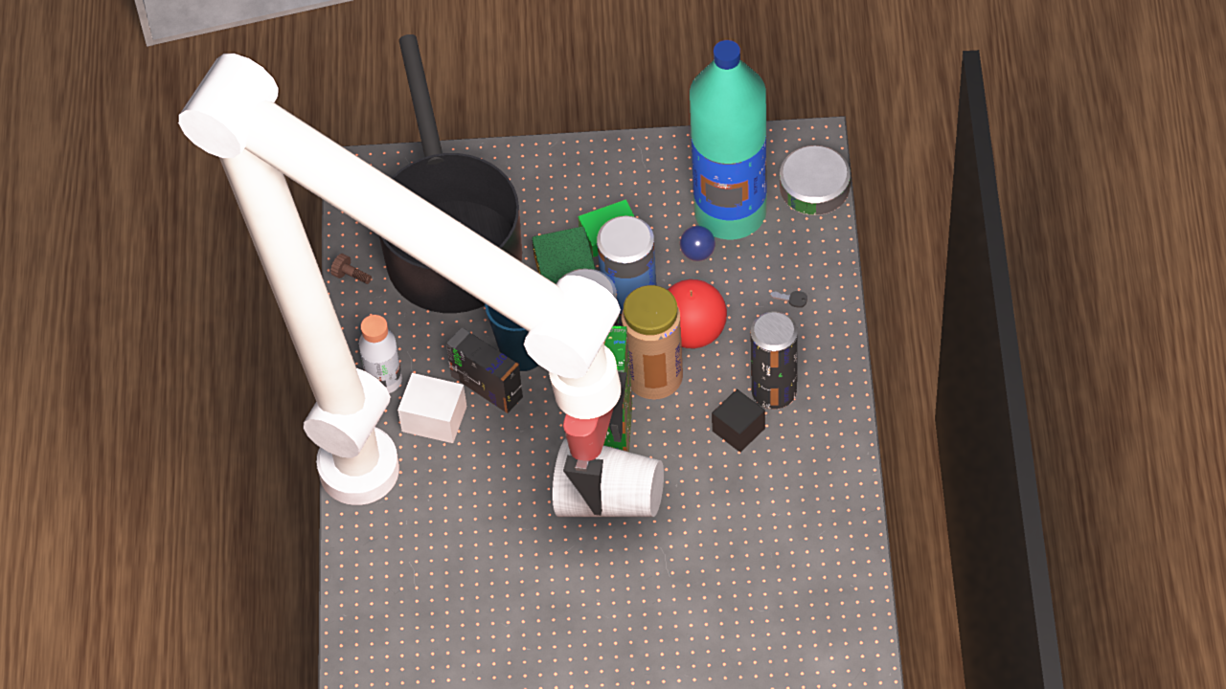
For this image, determine the depth of the surface at (472, 14). I need it in m. Return JSON. Answer: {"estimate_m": 5.08}
The box at pixel (485, 369) is how far from the camera (m)? Return JSON. Answer: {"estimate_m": 3.75}
How long would a straight line from the can at pixel (774, 360) to the box at pixel (485, 369) be (m)? Return JSON. Answer: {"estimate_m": 0.34}
Give me the direct distance from the surface at (624, 155) to the surface at (427, 293). I need it in m. Return JSON. Answer: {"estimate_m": 0.32}
Is the block at pixel (432, 408) farther from the camera than the surface at (218, 414), or is it the other way around? Return JSON. Answer: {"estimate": "surface at (218, 414)"}
